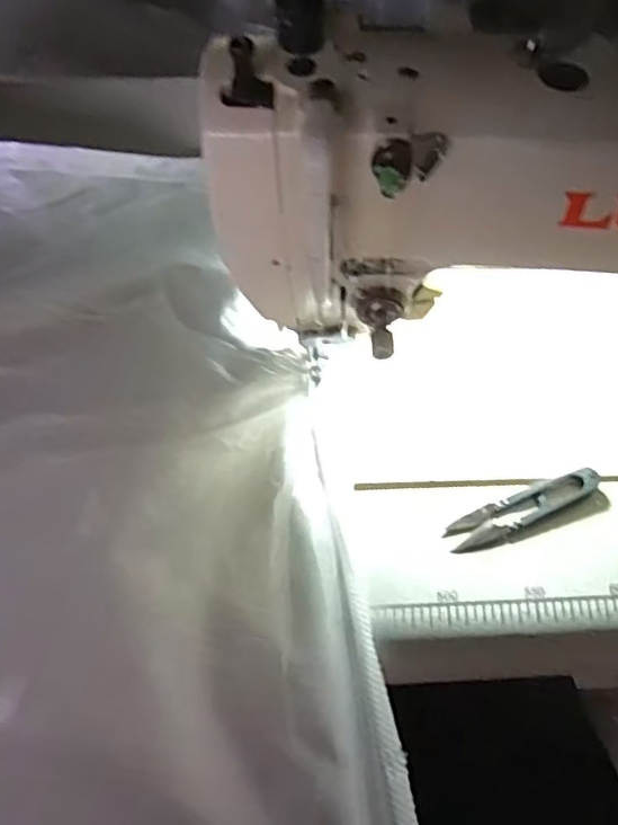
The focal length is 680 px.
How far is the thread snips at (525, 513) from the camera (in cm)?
41.5
